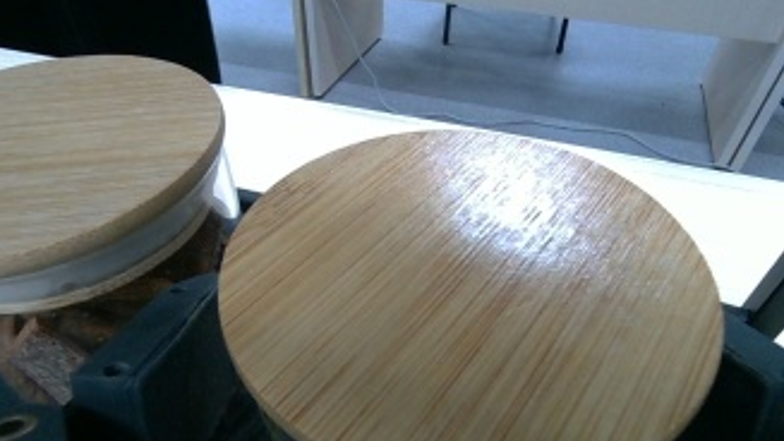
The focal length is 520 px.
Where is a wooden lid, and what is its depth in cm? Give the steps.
Location: (471, 310)
Edge pixels: (221, 319), (720, 319)
Size in the image = 720 - 221 = 499 px
Real size ≈ 5.5 cm
Distance from the camera = focal length × real size / size in the image = 520 × 5.5 / 499 = 5.7 cm
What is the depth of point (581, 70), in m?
1.831
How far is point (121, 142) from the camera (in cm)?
9.1
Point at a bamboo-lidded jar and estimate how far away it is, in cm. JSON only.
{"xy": [49, 185], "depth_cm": 8.3}
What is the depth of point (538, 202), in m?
0.071
